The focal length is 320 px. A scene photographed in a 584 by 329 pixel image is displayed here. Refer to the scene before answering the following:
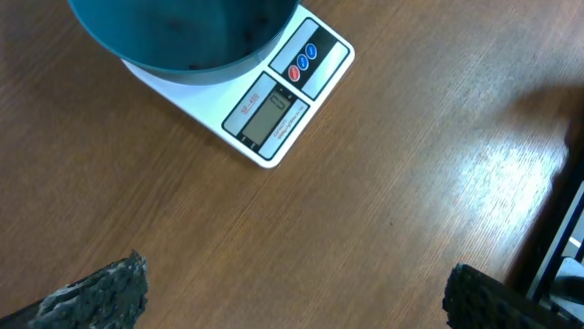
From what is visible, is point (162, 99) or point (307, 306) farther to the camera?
point (162, 99)

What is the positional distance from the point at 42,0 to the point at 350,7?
31.4 cm

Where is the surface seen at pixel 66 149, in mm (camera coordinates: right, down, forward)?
(-209, -14, 304)

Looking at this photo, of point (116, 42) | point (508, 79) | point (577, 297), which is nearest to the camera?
point (116, 42)

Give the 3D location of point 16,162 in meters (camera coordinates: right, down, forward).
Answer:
(-0.251, -0.002, 0.300)

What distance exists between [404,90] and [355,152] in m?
0.09

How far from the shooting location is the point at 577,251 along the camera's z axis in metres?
0.30

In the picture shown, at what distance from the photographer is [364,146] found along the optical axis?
32.4 centimetres

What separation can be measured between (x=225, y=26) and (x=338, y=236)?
0.22 meters

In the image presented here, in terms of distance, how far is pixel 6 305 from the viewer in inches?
10.98

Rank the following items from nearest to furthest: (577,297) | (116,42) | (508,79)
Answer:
1. (116,42)
2. (577,297)
3. (508,79)

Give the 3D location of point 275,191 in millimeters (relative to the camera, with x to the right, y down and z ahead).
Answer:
(-15, 26, 310)

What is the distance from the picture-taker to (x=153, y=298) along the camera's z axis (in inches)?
11.29

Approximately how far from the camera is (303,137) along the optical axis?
32.1 centimetres

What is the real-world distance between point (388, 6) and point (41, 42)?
0.36m

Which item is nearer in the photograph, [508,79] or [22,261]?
[22,261]

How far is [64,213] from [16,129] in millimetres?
93

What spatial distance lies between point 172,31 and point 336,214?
0.22m

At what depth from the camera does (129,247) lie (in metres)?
0.29

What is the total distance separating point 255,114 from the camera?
0.989ft

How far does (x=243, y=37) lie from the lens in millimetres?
294

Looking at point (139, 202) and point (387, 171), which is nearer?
point (139, 202)

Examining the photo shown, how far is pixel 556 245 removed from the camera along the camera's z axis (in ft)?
0.99
